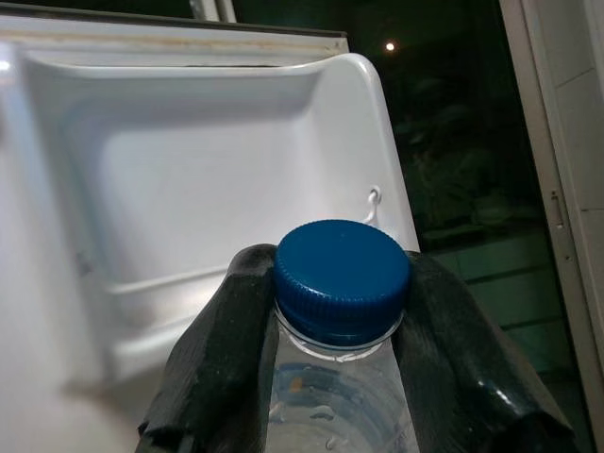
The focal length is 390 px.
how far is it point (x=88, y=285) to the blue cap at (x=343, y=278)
178 mm
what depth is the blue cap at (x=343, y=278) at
73 mm
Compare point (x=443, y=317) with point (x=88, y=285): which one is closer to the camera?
point (x=443, y=317)
